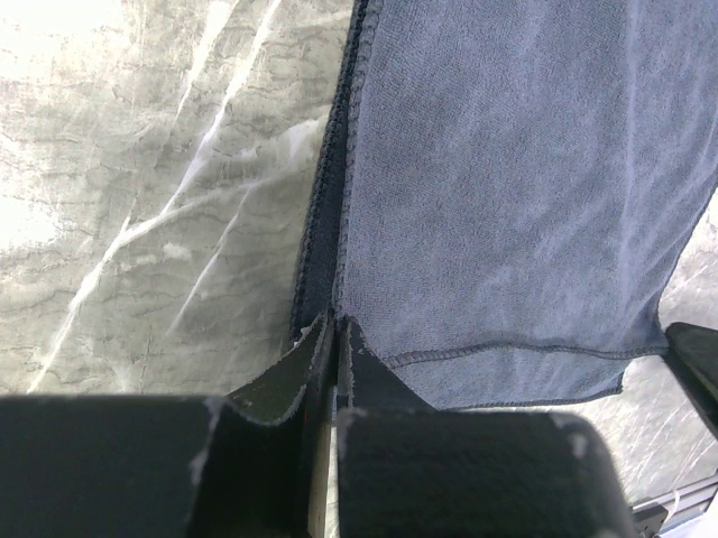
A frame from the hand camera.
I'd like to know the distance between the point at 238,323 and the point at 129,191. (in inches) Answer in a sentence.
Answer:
The segment joining the point at 238,323 and the point at 129,191 has a length of 2.4 inches.
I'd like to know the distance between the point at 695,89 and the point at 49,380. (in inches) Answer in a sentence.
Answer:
The segment joining the point at 695,89 and the point at 49,380 has a length of 13.1 inches.
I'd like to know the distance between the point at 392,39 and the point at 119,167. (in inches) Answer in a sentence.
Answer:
The segment joining the point at 392,39 and the point at 119,167 has a length of 3.9 inches.
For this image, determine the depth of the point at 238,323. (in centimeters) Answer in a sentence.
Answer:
The point at 238,323 is at a depth of 16.6 centimeters.
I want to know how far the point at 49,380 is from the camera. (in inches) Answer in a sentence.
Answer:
From the lens, the point at 49,380 is about 5.5 inches away.
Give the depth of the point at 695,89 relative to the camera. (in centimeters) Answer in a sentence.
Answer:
From the lens, the point at 695,89 is about 24.1 centimeters away.
